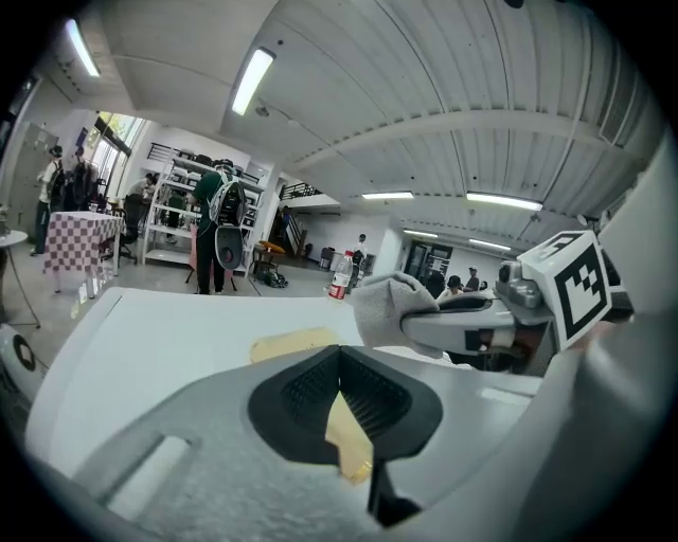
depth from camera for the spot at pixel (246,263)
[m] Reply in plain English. Along the camera's viewing axis, the spot at pixel (246,263) is 3.226 meters out.
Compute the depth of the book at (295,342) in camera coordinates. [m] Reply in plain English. The book at (295,342) has a depth from the camera of 0.259 meters.
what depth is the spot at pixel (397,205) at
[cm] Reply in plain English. The spot at pixel (397,205) sits 455.0 centimeters from the camera.
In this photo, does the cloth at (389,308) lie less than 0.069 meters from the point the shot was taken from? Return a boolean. false
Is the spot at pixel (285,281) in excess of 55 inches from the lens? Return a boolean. true
